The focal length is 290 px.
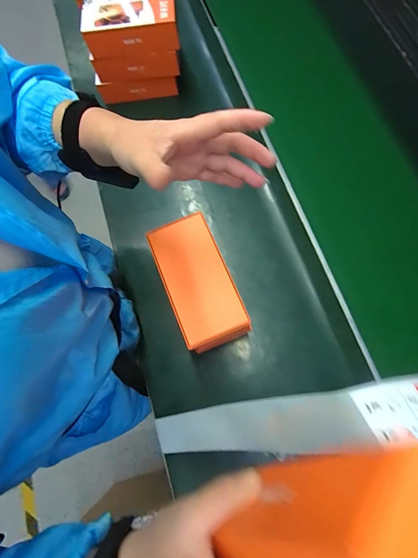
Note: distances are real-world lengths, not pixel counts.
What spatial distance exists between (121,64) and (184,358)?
2.084ft

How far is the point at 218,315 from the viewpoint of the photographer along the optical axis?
0.394 meters

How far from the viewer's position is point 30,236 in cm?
21.5

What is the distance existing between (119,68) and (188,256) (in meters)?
0.506

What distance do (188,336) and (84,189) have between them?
1.519 ft

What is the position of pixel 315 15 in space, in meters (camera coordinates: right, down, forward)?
(0.319, -0.782, 0.844)

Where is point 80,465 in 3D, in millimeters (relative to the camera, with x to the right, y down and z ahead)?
(-462, 674, 1080)

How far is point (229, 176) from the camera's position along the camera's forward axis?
311 mm

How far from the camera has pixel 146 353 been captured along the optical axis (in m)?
0.554

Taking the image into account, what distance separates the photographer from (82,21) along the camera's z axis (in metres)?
0.568

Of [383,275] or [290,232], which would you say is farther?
[383,275]

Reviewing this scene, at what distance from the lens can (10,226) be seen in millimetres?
202

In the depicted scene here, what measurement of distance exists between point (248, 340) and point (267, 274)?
0.442 feet

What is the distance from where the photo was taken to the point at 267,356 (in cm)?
53.9

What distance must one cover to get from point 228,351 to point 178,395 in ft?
0.391

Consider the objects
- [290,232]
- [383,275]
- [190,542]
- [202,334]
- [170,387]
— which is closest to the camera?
[190,542]

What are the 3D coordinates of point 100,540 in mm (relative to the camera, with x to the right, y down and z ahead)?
(-88, 211, 242)

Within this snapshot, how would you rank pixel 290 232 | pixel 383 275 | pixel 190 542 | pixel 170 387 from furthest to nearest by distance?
pixel 383 275
pixel 290 232
pixel 170 387
pixel 190 542

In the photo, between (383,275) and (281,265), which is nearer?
(281,265)

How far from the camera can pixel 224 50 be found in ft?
2.521

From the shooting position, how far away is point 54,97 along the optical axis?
0.965 feet

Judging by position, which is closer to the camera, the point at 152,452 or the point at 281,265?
the point at 281,265

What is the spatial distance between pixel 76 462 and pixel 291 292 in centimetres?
104.6
